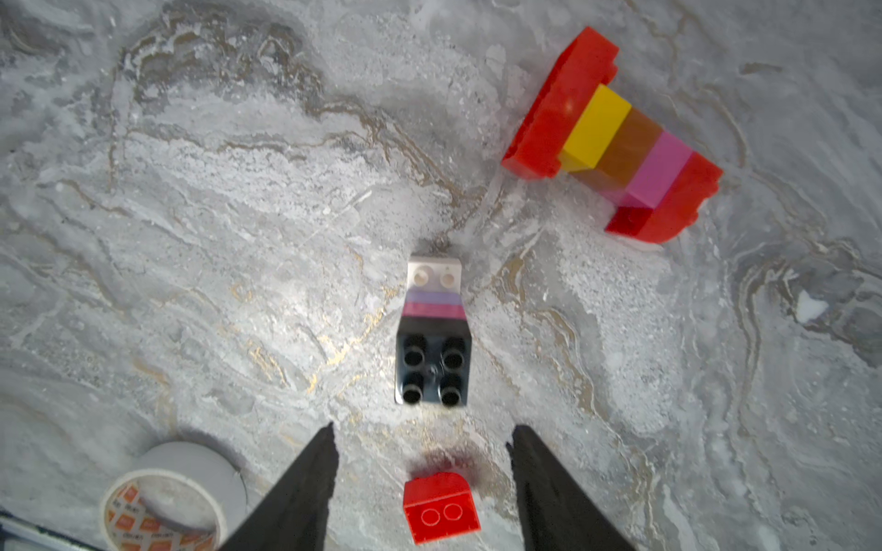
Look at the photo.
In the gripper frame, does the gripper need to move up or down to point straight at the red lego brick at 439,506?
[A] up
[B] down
[B]
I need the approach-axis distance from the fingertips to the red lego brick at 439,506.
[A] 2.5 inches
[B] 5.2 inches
[A]
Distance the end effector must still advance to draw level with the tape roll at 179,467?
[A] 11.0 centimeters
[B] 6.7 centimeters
[B]
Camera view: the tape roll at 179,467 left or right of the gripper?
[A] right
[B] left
[B]
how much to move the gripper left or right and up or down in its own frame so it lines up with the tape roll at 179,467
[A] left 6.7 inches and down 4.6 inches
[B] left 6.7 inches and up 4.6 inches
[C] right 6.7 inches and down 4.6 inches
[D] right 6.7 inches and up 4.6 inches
[A]
